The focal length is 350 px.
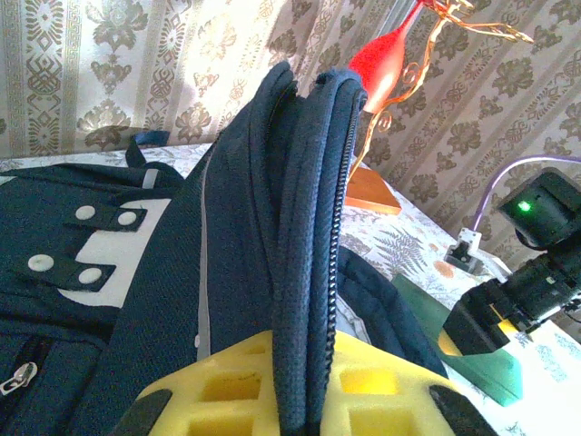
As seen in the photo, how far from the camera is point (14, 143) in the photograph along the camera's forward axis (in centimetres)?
40.1

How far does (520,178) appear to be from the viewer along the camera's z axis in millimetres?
669

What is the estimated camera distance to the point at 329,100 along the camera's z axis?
83 mm

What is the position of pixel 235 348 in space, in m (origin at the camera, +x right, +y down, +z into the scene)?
(-0.013, 0.030, 0.080)

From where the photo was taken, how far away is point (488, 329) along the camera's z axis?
368 millimetres

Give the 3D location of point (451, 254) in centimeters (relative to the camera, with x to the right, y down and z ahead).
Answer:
(19.7, 4.5, 43.8)

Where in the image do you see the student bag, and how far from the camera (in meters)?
(227, 227), 0.120 meters

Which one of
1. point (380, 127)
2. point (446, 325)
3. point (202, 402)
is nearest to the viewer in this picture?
point (202, 402)

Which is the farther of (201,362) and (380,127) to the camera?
(380,127)

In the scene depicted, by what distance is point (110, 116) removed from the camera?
463 millimetres

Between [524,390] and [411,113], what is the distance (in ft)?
1.843

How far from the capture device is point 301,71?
2.198ft

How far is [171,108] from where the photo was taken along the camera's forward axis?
521 millimetres

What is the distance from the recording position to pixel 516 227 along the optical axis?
0.373 metres

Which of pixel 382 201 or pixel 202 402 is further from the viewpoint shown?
pixel 382 201

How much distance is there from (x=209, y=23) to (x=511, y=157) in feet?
1.926

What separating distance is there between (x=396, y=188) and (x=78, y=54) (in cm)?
67.4

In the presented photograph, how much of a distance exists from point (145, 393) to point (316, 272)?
38mm
